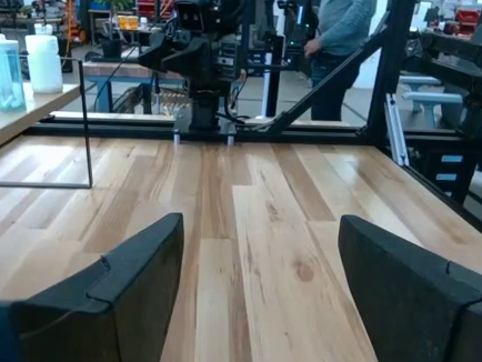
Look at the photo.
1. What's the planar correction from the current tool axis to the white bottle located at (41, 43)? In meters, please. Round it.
0.23 meters to the left; 0.05 meters up
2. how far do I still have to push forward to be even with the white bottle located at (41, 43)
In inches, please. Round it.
~13 inches
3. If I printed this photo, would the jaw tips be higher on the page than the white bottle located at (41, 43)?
no
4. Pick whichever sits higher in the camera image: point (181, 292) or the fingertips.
the fingertips
